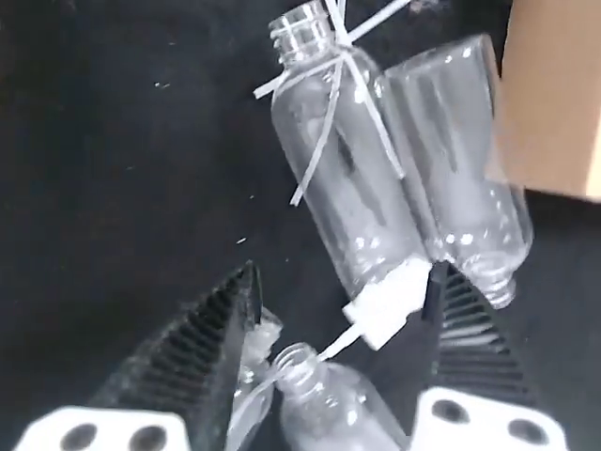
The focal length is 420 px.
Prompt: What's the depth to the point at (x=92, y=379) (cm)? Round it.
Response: Somewhere near 16 cm.

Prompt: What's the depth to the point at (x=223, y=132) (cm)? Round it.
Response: Somewhere near 16 cm.

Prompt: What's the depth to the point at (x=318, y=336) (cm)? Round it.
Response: Somewhere near 19 cm.

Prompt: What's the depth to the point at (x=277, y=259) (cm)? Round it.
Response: Somewhere near 18 cm.

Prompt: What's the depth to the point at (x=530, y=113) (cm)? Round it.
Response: Somewhere near 18 cm.

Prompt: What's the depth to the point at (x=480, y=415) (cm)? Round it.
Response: Somewhere near 8 cm.

